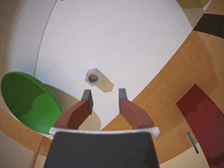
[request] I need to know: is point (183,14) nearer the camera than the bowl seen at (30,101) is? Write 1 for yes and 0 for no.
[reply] 1
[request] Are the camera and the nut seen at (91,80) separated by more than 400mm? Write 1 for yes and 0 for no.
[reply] 0
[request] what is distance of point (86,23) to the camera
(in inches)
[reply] roughly 5.3in
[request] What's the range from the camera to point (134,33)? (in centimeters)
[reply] roughly 14.5cm
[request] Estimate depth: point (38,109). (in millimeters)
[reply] roughly 220mm
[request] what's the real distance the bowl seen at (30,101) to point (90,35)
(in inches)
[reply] roughly 8.6in
